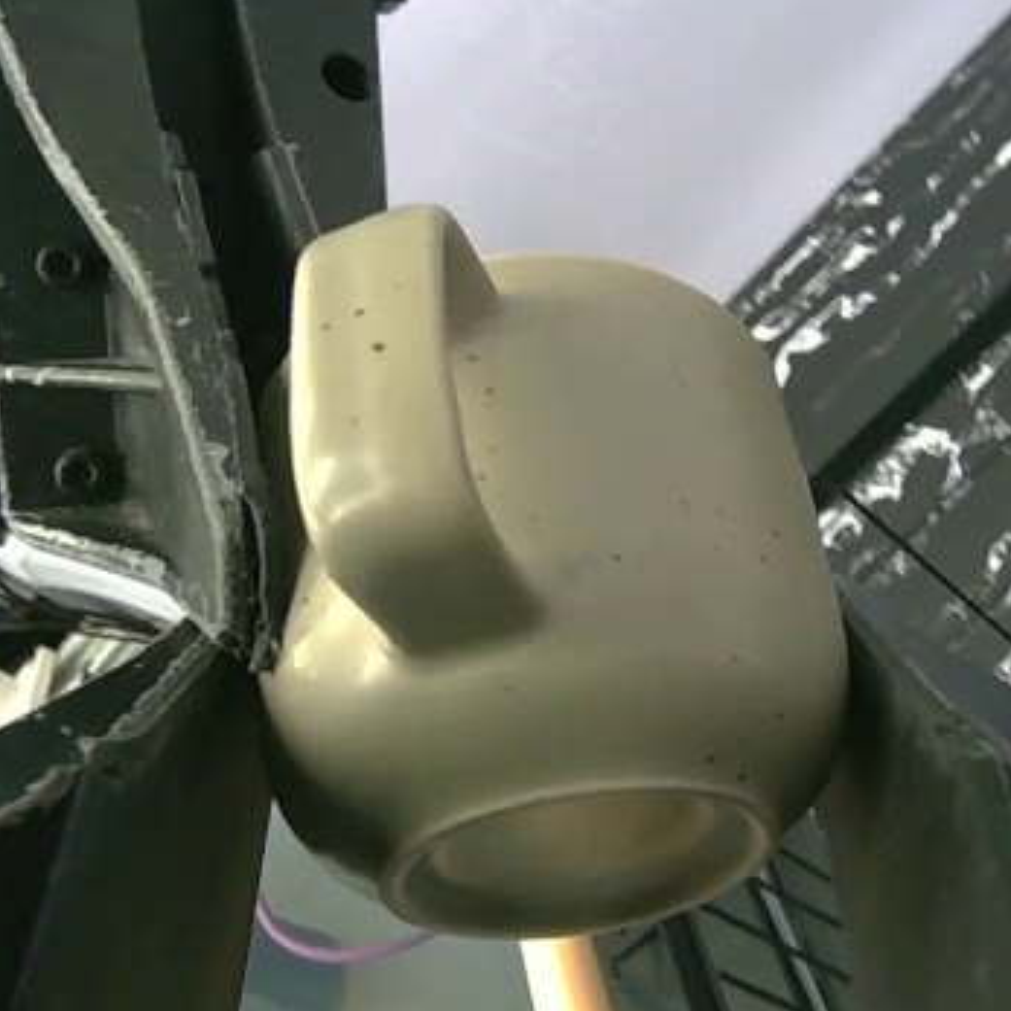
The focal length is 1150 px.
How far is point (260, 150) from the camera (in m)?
0.150
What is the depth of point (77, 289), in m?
0.157
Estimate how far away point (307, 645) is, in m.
0.103
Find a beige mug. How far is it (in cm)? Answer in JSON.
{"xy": [555, 689], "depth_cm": 9.5}
